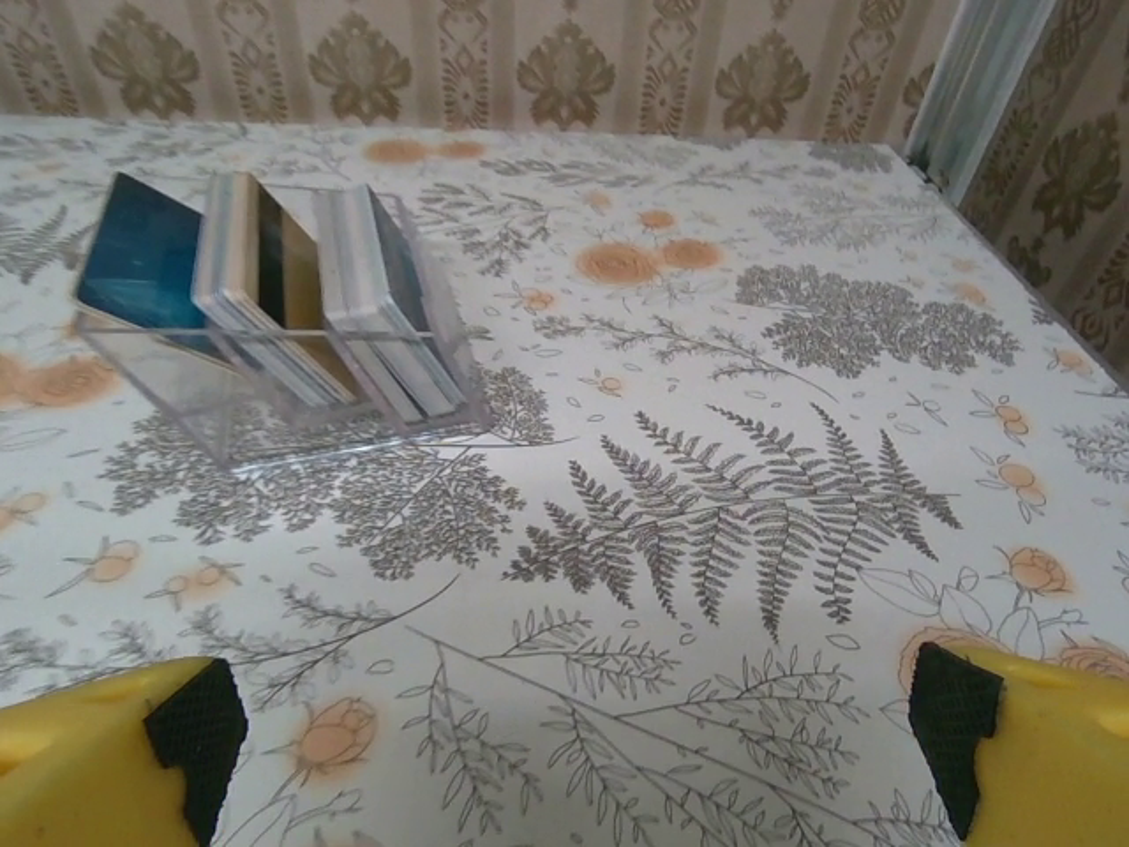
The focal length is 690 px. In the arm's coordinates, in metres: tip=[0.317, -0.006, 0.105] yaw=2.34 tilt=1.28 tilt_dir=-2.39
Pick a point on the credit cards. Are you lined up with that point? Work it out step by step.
Credit cards: at (283, 265)
Spot straight below the gripper: below the picture
Error right in the picture ≈ -0.097 m
Error up in the picture ≈ 0.169 m
Picture right, in the arm's axes = (cos(yaw), sin(yaw)) = (cos(2.34), sin(2.34)) = (-0.696, 0.718)
Picture up, in the arm's axes = (-sin(yaw), cos(yaw)) = (-0.718, -0.696)
Move = error right * picture right + error up * picture up = -0.097 * (-0.696, 0.718) + 0.169 * (-0.718, -0.696) = (-0.054, -0.187) m
Target = tip + move = (0.317, -0.006) + (-0.054, -0.187) = (0.263, -0.193) m
Length of the move = sqrt((-0.054)^2 + (-0.187)^2) = 0.195 m
Lined up (within 0.02 m)? 0.195 >= 0.02, so no
